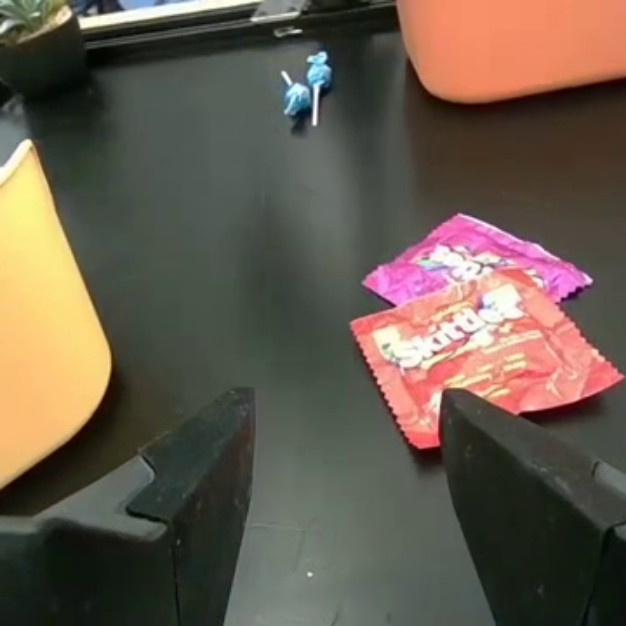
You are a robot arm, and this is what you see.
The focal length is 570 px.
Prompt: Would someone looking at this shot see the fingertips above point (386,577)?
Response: yes

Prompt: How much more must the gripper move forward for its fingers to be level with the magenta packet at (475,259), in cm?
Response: about 17.4 centimeters

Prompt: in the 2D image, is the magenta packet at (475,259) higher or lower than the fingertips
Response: higher

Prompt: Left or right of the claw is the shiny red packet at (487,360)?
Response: right

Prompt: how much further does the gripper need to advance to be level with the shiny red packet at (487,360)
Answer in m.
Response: about 0.110 meters

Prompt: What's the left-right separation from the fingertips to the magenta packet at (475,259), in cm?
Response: right: 7.6 centimeters

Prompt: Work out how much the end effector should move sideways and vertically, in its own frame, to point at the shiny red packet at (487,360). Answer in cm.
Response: right: 6.5 centimeters, then down: 3.8 centimeters

